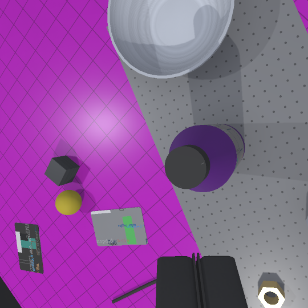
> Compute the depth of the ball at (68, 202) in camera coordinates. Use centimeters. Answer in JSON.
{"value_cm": 37.6}
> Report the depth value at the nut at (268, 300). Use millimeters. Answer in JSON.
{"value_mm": 303}
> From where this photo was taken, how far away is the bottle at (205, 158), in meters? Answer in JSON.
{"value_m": 0.178}
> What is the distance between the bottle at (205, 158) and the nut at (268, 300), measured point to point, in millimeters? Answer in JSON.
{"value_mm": 234}
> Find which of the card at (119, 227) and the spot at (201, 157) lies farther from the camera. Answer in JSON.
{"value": "card at (119, 227)"}
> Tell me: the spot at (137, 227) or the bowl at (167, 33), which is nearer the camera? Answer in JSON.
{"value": "bowl at (167, 33)"}
